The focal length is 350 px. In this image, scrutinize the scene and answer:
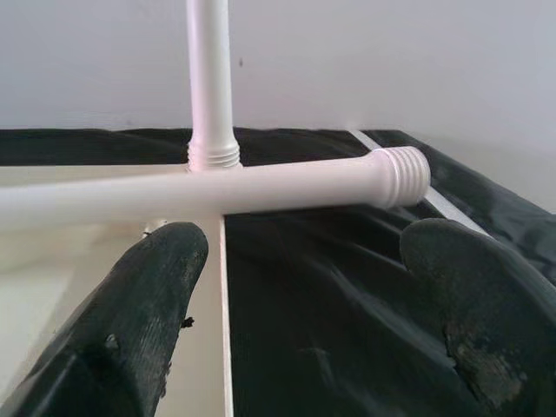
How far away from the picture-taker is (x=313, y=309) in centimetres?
20.7

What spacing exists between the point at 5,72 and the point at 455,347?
581mm

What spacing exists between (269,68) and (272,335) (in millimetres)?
403

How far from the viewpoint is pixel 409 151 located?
0.26m

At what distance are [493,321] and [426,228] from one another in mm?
31

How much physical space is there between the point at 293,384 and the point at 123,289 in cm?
12.2

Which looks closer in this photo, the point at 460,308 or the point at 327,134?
the point at 460,308

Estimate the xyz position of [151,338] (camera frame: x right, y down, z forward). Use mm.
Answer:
(-24, 25, 65)

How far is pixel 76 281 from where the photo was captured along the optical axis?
21.9 centimetres

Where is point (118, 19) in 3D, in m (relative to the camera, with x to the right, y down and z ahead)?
(-0.205, -0.236, 0.447)

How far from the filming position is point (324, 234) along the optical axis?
279 mm

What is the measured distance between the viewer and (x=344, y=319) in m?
0.20

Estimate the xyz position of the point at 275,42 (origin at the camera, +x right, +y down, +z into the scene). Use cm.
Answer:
(-0.4, -22.2, 48.0)

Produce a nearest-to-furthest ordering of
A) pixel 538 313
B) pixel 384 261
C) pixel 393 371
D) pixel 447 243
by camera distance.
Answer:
pixel 538 313, pixel 447 243, pixel 393 371, pixel 384 261

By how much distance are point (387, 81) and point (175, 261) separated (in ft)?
1.71

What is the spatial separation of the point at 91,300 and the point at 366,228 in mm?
252

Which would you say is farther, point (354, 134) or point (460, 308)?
point (354, 134)

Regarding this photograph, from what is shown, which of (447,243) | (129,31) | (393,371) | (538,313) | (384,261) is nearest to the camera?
(538,313)

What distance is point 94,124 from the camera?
491mm

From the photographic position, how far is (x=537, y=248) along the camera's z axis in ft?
0.95

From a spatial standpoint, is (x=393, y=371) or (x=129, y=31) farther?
(x=129, y=31)

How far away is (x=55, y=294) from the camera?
21.4 centimetres

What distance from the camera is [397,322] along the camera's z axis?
7.86 inches
